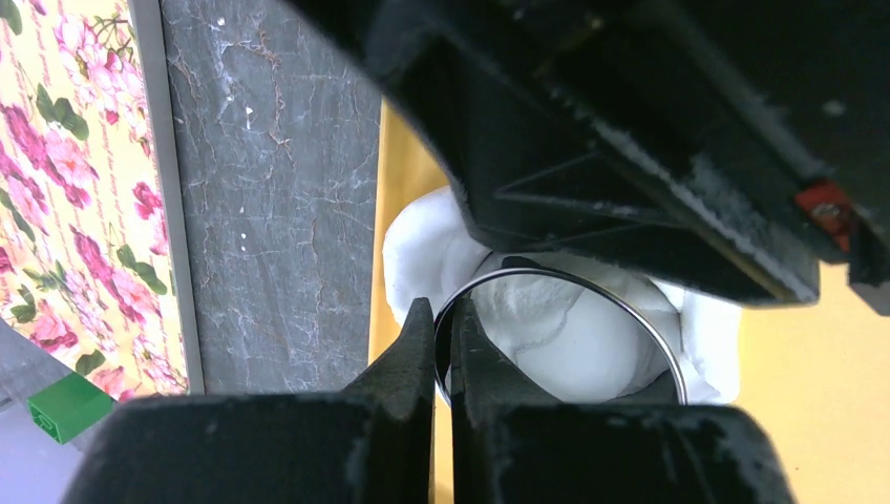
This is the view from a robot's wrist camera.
In comparison with the yellow board seen at x=813, y=351, is the flowered board seen at x=87, y=298 positioned left or right in the photo? Left.
If the robot picked up the flowered board seen at x=87, y=298 and carried it to the yellow board seen at x=813, y=351, would that object end up farther from the camera or closer to it than where it started? Closer.
